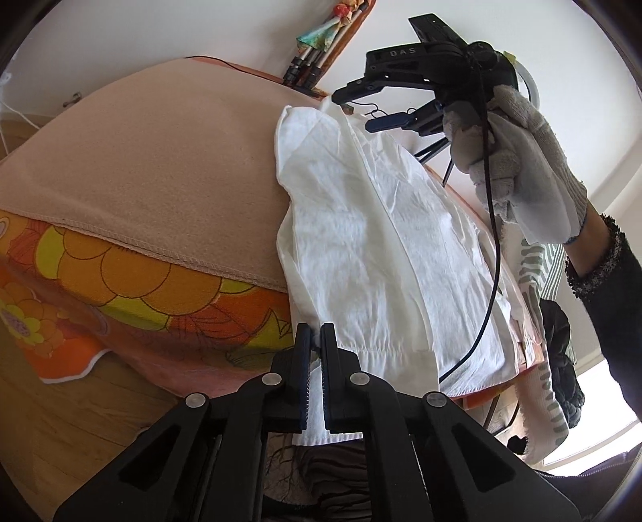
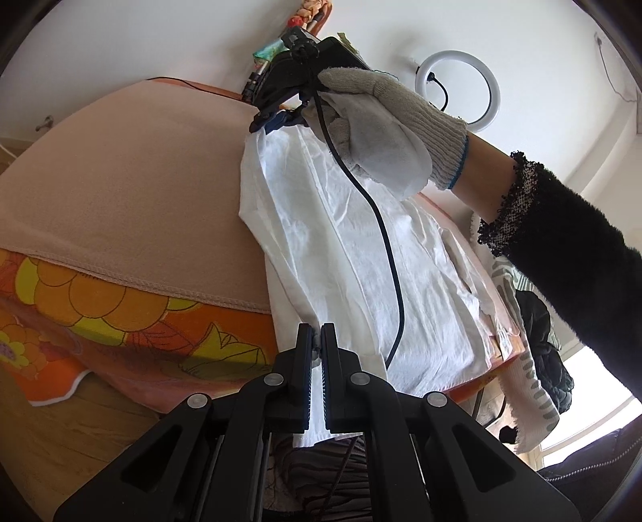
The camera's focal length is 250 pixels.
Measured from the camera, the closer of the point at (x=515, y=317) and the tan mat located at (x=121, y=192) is the tan mat located at (x=121, y=192).
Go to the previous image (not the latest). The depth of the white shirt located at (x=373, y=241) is 0.206 meters.
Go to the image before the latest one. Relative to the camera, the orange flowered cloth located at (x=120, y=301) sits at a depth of 0.097 meters.
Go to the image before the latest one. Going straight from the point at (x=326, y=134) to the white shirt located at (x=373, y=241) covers 0.162 meters.
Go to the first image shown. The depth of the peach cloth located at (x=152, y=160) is 0.154 meters.
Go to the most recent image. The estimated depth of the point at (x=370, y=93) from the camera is 0.160 meters.
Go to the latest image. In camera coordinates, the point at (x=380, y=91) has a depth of 0.153 meters.
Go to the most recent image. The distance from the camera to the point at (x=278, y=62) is 0.176 meters.
